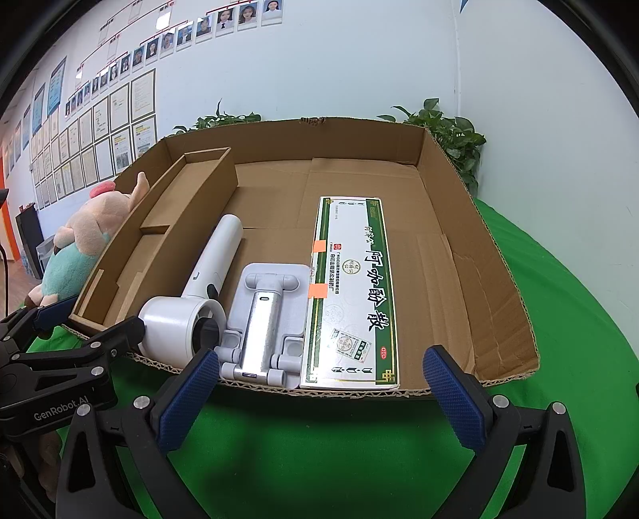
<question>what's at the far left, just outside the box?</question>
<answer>a plush toy</answer>
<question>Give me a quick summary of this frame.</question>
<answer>An open cardboard box on a green cloth holds a white handheld appliance, a folded grey-and-white stand and a long printed carton, with gripper jaws in front and framed papers on the wall behind.</answer>
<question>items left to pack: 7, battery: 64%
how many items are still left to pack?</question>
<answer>There are 7 items left to pack.</answer>
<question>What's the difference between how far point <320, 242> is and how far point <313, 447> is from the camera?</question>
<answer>approx. 54mm</answer>
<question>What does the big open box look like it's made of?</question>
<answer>corrugated cardboard</answer>
